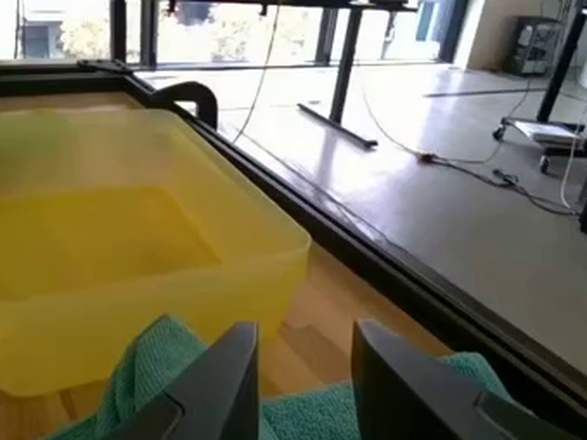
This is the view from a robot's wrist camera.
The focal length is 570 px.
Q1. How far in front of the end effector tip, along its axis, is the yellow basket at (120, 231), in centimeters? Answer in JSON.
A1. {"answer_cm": 32.1}

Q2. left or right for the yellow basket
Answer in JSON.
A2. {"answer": "left"}

